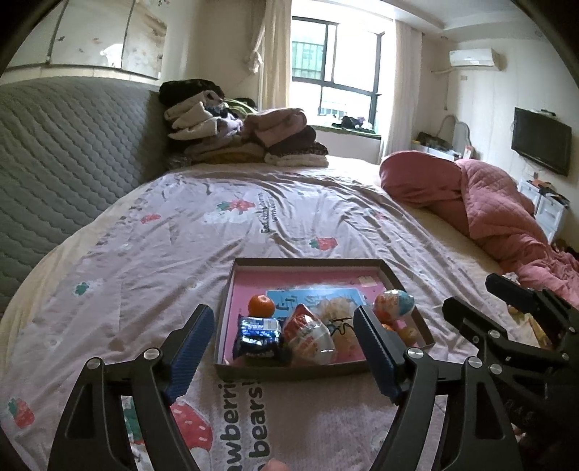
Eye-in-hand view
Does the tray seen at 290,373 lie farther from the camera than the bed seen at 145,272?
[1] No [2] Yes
1
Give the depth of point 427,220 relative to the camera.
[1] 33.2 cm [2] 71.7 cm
2
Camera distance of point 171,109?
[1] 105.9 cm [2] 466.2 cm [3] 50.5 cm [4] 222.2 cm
1
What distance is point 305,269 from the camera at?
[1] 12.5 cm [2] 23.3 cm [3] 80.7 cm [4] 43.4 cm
4
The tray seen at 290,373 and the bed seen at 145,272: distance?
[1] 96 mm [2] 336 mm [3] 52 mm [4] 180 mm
2
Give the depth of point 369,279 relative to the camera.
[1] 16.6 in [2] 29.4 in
1
